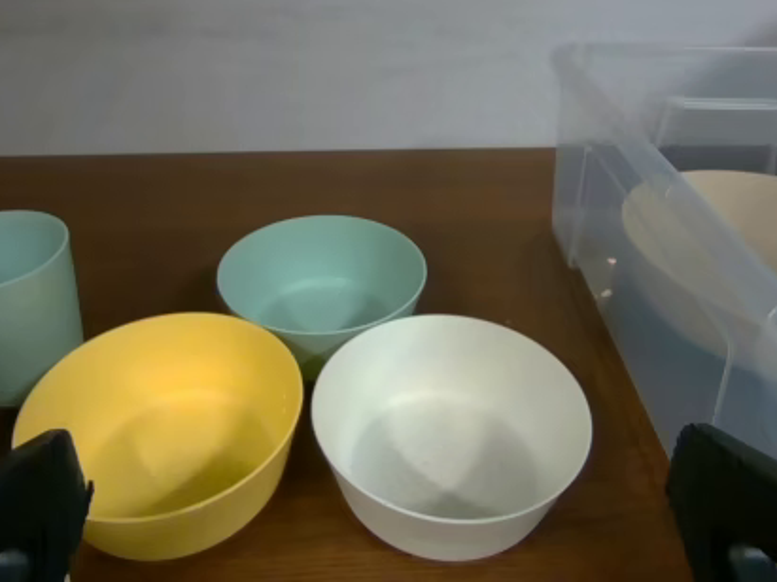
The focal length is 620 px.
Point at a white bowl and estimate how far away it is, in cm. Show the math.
Location: (450, 414)
Endpoints: (366, 524), (521, 336)
Apparent span = √((521 - 366)² + (524 - 336)²) = 244 px
Actual span ≈ 11.5 cm
Distance = focal length · actual span / apparent span = 620 · 11.5 / 244 = 29.2 cm
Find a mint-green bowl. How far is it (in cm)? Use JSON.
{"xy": [320, 276], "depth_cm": 41.5}
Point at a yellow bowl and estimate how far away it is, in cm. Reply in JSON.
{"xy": [174, 393], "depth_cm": 32.1}
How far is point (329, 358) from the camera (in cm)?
31.2
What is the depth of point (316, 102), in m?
0.60
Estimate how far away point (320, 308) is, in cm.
40.1
